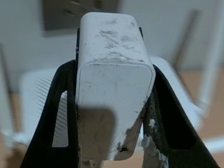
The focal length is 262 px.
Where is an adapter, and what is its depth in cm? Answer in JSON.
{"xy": [112, 81], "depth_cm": 9.8}
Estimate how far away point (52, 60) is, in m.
0.346
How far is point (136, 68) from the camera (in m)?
0.095
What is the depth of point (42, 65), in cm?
34.7
